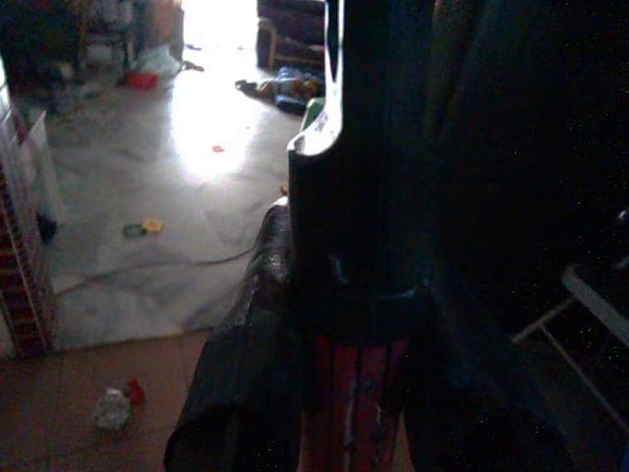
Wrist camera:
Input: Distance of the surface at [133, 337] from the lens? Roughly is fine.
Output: The camera depth at the surface at [133, 337] is 1059 mm.
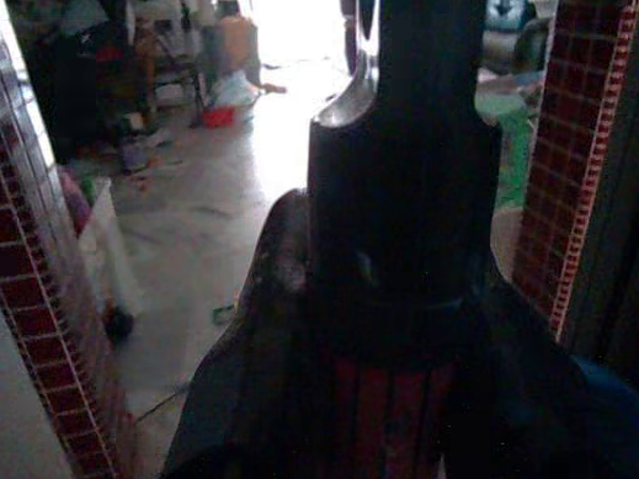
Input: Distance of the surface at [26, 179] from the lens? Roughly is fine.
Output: The camera depth at the surface at [26, 179] is 647 mm.
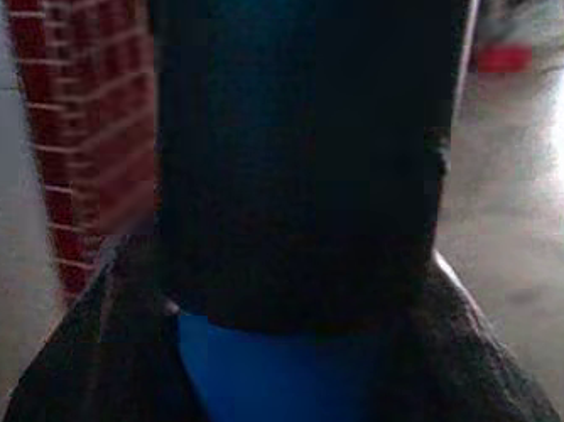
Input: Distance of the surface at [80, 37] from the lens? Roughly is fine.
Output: The camera depth at the surface at [80, 37] is 696 mm.
